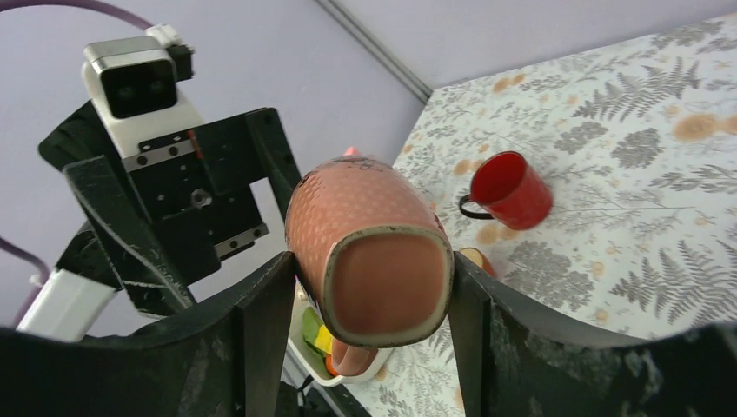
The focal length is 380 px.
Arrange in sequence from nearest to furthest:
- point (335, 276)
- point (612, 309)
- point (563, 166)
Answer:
1. point (335, 276)
2. point (612, 309)
3. point (563, 166)

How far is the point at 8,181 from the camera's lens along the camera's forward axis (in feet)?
2.077

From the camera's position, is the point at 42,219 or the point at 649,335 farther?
the point at 42,219

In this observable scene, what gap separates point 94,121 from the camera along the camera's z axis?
0.868ft

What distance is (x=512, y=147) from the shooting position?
25.95 inches

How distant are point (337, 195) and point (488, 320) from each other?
2.56 inches

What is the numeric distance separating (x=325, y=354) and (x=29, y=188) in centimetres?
58.9

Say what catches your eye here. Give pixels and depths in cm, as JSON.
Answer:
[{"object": "mug", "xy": [369, 252], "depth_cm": 11.2}]

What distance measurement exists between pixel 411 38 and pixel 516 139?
37.0cm

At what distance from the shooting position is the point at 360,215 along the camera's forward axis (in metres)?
0.118

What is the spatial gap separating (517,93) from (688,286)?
0.467 metres

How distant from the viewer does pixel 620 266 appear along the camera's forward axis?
1.401 feet

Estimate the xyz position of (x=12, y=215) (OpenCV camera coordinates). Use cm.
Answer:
(-62.1, 0.5, 64.3)

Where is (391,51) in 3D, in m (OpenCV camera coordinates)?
(0.048, -0.401, 0.932)

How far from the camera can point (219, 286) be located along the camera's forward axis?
0.828 m

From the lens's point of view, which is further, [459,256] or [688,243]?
[688,243]

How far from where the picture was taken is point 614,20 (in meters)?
0.577

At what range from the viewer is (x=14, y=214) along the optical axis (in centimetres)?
64.3
